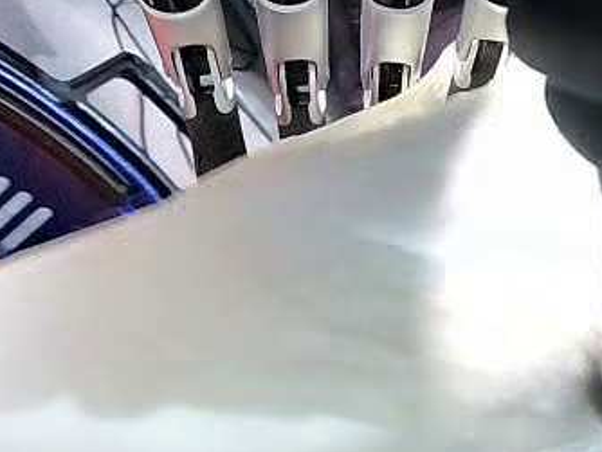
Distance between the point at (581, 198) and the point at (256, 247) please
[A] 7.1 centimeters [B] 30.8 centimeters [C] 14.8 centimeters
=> A
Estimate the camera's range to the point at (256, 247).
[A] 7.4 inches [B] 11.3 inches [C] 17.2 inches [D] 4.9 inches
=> D
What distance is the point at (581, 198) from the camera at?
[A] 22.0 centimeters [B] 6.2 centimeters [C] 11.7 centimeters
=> C
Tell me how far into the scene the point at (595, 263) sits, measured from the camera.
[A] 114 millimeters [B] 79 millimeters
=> A
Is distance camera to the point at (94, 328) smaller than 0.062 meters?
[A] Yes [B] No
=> B
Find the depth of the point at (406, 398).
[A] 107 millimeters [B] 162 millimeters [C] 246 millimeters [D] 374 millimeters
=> A
